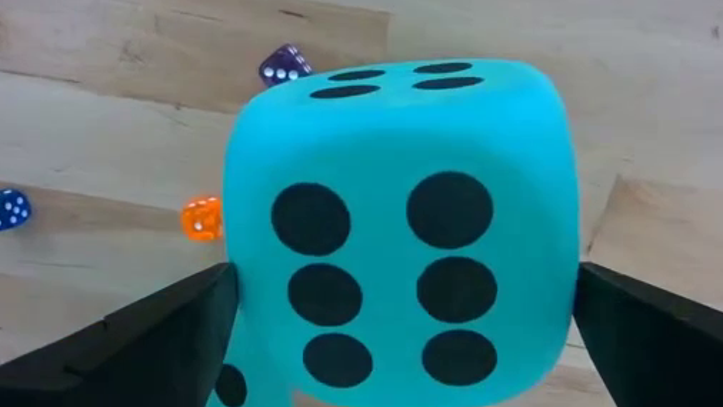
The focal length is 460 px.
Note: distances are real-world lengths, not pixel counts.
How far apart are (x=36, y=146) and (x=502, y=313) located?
0.189m

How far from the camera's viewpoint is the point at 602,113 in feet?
0.533

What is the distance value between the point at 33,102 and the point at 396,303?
167mm

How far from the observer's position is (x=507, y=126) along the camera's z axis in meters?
0.091

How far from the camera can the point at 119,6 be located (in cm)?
16.2

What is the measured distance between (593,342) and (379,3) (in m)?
0.120

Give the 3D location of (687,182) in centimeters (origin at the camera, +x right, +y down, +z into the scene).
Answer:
(12.1, -0.8, 17.0)

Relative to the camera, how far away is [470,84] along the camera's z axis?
0.105 m

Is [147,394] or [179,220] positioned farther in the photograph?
[179,220]

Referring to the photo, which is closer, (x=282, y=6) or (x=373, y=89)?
(x=373, y=89)

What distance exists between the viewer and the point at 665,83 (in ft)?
0.515

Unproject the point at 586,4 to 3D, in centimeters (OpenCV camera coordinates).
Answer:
(7.4, -6.5, 14.9)

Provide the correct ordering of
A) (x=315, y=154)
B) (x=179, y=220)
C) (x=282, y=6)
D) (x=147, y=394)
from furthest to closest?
(x=179, y=220) → (x=282, y=6) → (x=315, y=154) → (x=147, y=394)

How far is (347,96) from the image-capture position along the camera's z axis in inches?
4.23

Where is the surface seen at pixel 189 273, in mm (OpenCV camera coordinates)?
(-76, 31, 204)

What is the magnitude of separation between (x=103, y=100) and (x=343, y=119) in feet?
0.420

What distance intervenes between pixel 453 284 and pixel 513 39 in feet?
0.314

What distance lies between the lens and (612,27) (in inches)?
5.96

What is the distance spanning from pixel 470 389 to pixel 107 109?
163 millimetres

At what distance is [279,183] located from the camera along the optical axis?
0.320 ft

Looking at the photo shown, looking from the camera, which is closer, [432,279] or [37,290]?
[432,279]

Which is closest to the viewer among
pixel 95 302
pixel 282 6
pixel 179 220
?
pixel 282 6

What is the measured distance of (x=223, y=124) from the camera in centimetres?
17.6
